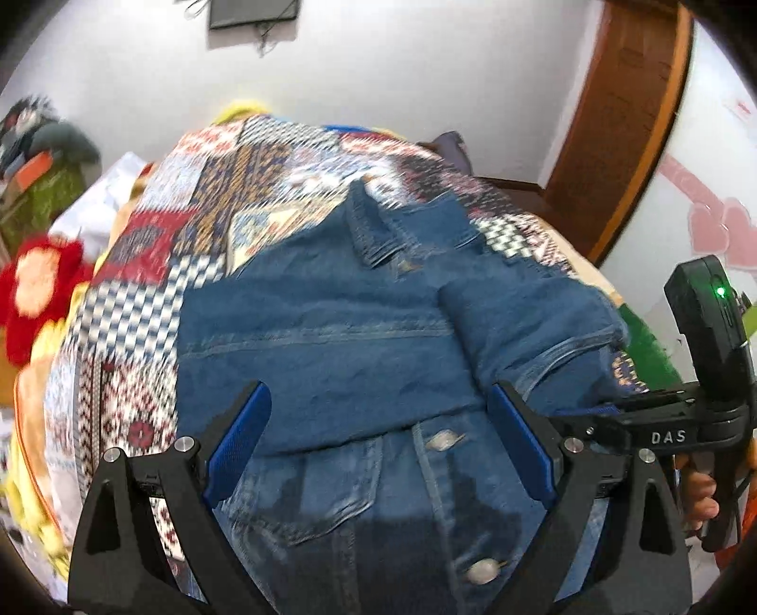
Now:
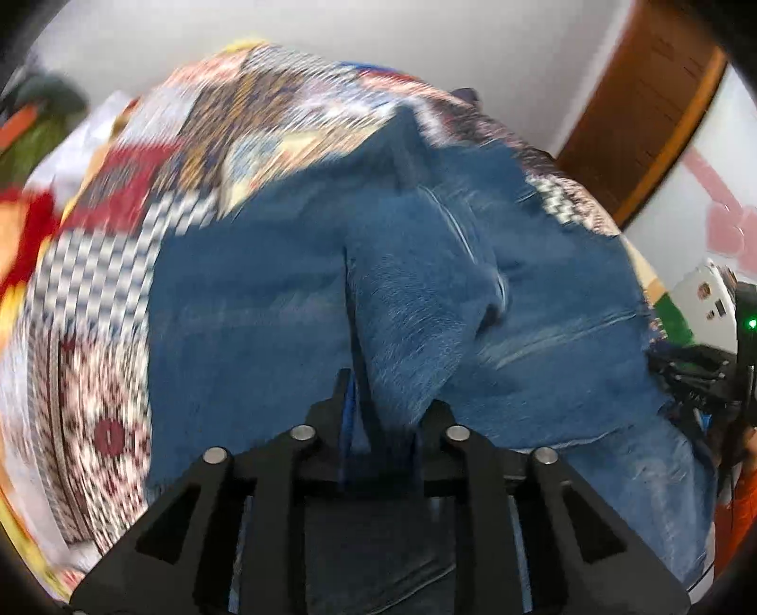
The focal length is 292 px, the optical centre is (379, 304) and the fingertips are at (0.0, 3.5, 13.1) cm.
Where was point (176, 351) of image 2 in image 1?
[196, 371]
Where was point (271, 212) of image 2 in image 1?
[263, 272]
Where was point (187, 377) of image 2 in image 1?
[204, 389]
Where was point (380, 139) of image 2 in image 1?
[338, 212]
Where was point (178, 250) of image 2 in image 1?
[197, 299]
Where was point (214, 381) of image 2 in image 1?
[225, 391]
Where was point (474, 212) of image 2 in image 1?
[418, 260]
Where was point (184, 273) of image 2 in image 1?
[203, 316]
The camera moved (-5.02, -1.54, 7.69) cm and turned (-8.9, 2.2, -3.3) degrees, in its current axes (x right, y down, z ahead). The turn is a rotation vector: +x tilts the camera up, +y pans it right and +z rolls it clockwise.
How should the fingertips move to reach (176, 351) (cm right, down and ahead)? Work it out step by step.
Match in image 1: (196, 371)
Lens distortion: too large to triangulate
Estimated depth ~ 15.2 cm
Right of the camera ~ -13.0 cm
Down from the camera ~ 3.0 cm
Offset = (right, down, depth) - fingertips = (-13.0, 3.0, 15.2) - (0.0, 3.5, 13.1) = (-13.0, -0.5, 2.1) cm
Is that point where the fingertips would close? no
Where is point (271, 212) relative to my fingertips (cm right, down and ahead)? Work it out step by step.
Match in image 1: (263, 272)
Lens distortion: small
With the camera's turn undone = (263, 272) rotated by (8.9, -2.2, 3.3) degrees = (249, 217)
Disparity in x = 249 - 271 = -22 px
Pixels from centre = 249 - 379 = -130 px
Depth = (focal length * move right - pixels from centre * move ahead) / disparity = (292 * (-5.02) - (-130) * 7.69) / (-22) = (-1465.84 - (-999.7)) / (-22) = -466.14 / (-22) = 21.2 cm
Right of the camera ~ -8.5 cm
Down from the camera ~ -7.3 cm
Offset = (right, down, depth) - fingertips = (-8.5, -7.3, 21.2) - (0.0, 3.5, 13.1) = (-8.5, -10.8, 8.1) cm
Is that point where the fingertips would close? no
